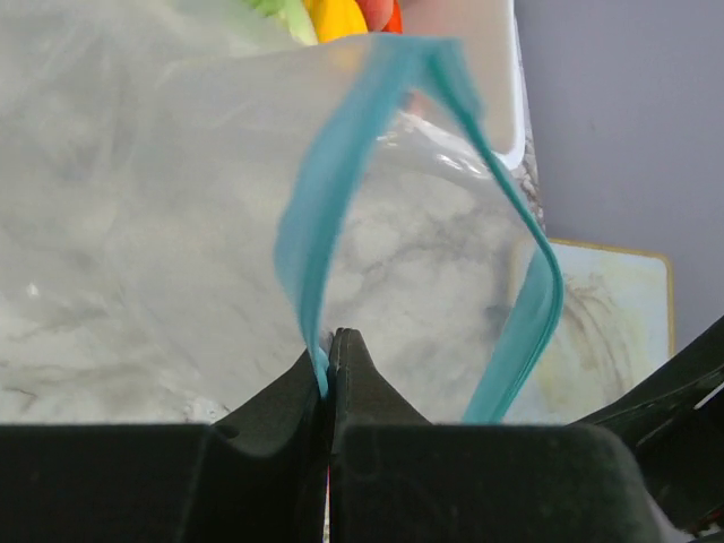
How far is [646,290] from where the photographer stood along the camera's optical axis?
2.087ft

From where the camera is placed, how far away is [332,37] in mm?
398

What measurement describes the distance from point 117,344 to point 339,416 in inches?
11.65

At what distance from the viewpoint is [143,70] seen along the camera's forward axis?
1.158 feet

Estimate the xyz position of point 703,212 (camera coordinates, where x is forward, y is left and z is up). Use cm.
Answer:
(65.8, -46.0, 8.0)

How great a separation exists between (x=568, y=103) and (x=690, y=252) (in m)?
0.290

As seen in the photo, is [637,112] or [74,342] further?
[637,112]

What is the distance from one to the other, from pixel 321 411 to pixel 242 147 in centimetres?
34.4

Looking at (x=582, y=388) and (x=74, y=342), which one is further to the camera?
(x=582, y=388)

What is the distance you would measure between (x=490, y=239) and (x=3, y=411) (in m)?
0.553

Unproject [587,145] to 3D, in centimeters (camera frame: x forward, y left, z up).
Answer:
(76.0, -35.0, 19.5)

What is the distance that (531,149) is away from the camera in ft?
2.541

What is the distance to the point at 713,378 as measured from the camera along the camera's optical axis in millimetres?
234

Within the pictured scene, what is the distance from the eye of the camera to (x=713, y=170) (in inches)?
25.46

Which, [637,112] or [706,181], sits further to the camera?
[637,112]

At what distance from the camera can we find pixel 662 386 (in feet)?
0.777

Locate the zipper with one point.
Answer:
[322, 225]

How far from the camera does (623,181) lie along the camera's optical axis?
2.383 feet
